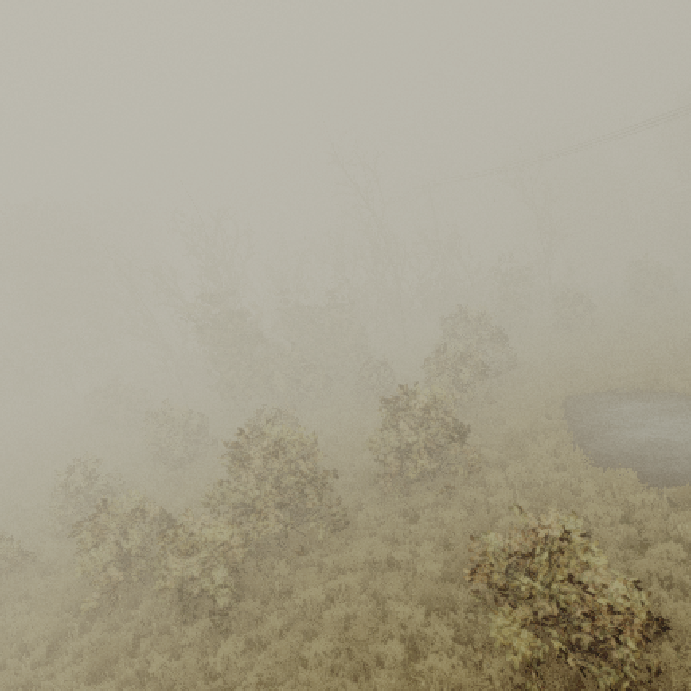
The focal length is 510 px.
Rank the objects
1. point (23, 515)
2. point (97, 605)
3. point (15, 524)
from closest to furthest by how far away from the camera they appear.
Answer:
point (97, 605) < point (15, 524) < point (23, 515)

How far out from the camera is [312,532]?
11.7 meters

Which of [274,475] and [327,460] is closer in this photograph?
[274,475]

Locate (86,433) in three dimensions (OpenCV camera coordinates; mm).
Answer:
(-13673, 4755, 28963)

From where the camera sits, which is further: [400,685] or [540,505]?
[540,505]

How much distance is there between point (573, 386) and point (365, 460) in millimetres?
9145

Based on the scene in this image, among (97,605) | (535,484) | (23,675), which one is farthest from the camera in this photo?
(535,484)

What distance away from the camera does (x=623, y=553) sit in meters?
8.99

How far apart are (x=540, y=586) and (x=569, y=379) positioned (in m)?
15.2

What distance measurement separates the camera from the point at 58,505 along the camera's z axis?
1593cm

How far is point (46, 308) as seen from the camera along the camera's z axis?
34.9 metres

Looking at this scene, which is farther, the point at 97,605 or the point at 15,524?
the point at 15,524

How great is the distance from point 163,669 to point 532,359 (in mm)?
20071

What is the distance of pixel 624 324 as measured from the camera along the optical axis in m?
27.3

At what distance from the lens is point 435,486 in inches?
528

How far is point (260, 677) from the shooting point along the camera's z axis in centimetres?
827

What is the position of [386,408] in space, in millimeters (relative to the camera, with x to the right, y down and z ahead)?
(1164, 1705, 13724)
